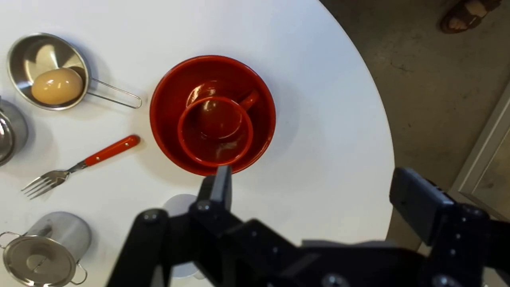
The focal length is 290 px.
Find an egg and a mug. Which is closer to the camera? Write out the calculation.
Egg: at (57, 86), depth ≈ 37.2 cm
Mug: at (216, 123), depth ≈ 43.2 cm
Compare the depths: 37.2 < 43.2
Answer: egg
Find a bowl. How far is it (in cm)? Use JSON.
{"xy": [169, 100], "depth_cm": 39.2}
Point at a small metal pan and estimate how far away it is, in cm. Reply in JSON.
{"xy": [28, 59], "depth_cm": 38.5}
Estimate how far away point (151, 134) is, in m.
0.44
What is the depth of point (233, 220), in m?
0.11
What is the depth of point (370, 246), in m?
0.10
